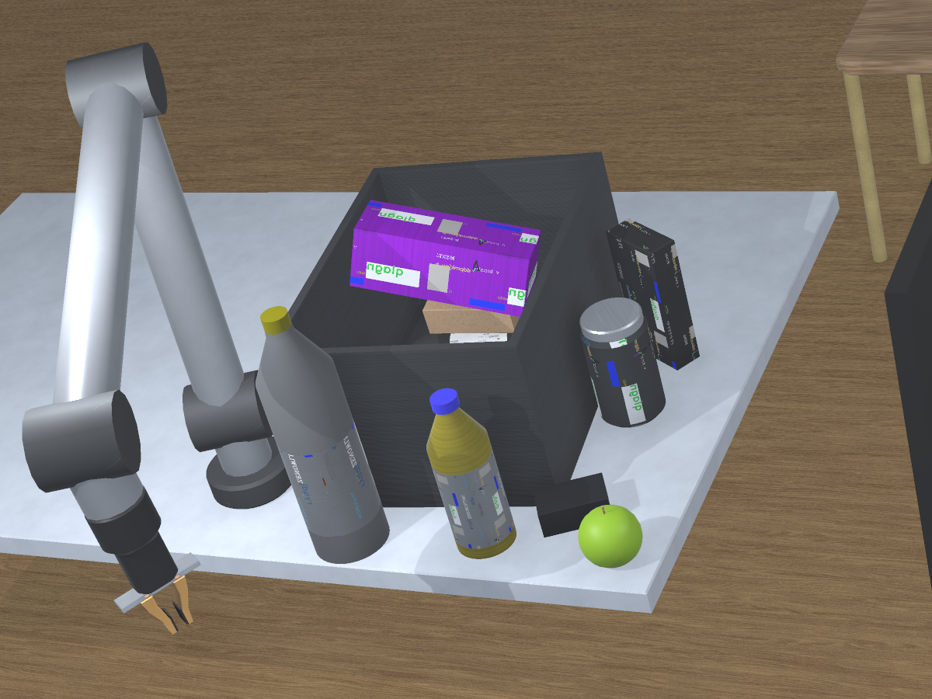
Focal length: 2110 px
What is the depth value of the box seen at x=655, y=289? 2.46 metres.
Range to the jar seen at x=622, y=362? 2.38 metres.
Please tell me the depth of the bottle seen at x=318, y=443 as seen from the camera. 2.27 metres.
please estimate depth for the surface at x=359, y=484 2.32 metres.
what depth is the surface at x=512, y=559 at 2.30 metres.
